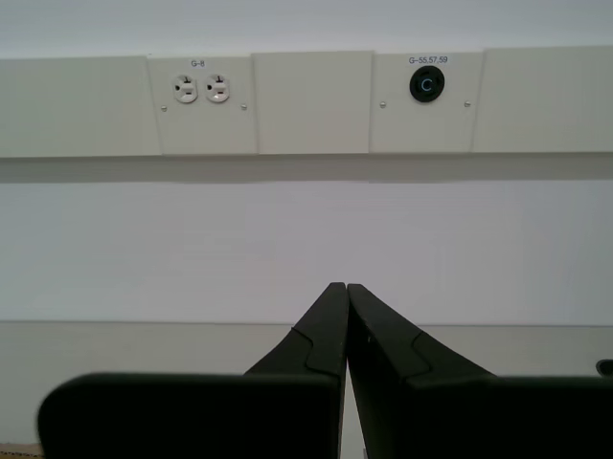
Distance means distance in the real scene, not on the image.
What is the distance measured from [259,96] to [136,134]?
180 mm

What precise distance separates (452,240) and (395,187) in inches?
5.24

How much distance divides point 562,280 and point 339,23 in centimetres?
54.6

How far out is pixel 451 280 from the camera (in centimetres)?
62.9

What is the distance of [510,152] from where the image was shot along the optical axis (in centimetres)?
49.6

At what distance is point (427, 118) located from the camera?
18.68 inches

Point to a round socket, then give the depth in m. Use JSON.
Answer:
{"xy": [425, 84], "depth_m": 0.454}

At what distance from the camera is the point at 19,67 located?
0.469 metres

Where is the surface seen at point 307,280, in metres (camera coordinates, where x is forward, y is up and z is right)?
(0.640, -0.083, -0.009)

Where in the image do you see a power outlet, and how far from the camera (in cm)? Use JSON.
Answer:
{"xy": [201, 88], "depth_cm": 47.1}

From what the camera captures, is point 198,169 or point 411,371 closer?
point 411,371

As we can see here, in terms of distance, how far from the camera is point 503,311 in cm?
63.6

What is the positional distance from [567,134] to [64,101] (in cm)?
66.7

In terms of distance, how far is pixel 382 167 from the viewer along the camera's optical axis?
0.564m

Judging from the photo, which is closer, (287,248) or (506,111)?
(506,111)

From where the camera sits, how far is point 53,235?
62.4cm

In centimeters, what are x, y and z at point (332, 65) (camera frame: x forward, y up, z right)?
(45.2, 20.6, 2.4)

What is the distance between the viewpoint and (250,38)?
0.483 meters

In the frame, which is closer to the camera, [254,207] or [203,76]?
[203,76]
